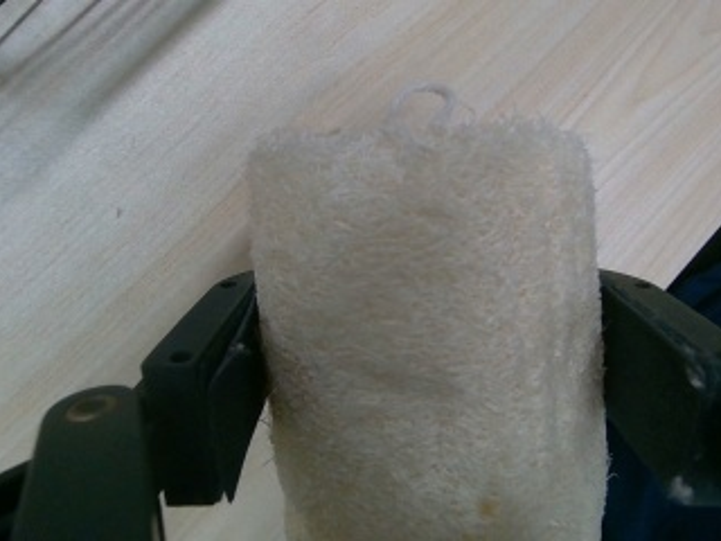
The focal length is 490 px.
How far is the spot at [172, 458] from the loofah sponge at [424, 339]?
Answer:
~3.9 centimeters
What is the depth value of the loofah sponge at [424, 339]?
Answer:
~7.2 centimeters
the depth at the spot at [564, 285]?
Answer:
~7.4 centimeters
What's the depth of the spot at [424, 364] in this frame?
Answer:
~7.3 centimeters
Give me the range from the camera to the spot at [600, 260].
Answer:
~18.3 centimeters
What depth would a depth sensor at the camera report for the spot at [641, 109]?
Answer:
~17.6 centimeters
